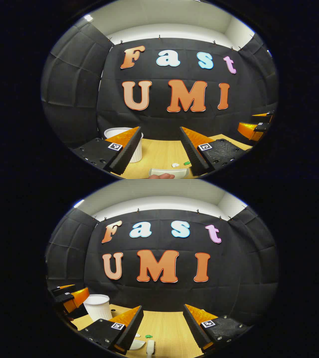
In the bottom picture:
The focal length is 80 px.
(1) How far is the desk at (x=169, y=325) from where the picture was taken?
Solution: About 0.466 metres
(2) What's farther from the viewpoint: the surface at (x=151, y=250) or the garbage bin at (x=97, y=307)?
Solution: The surface at (x=151, y=250)
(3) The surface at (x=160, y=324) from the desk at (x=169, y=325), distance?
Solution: About 0.075 metres
